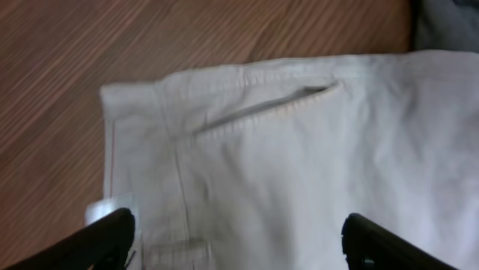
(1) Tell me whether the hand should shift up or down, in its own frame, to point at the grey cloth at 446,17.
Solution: To aim directly at the grey cloth at 446,17, the end effector must shift, in its own frame, up.
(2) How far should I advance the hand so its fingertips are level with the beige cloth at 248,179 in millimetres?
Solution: 100 mm forward.
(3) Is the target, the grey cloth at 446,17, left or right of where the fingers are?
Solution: Confirmed: right.
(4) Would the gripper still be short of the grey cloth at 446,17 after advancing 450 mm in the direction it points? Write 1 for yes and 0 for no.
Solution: 0
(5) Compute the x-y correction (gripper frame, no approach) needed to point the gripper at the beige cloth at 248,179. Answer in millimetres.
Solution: It's 8 mm to the right and 53 mm down.
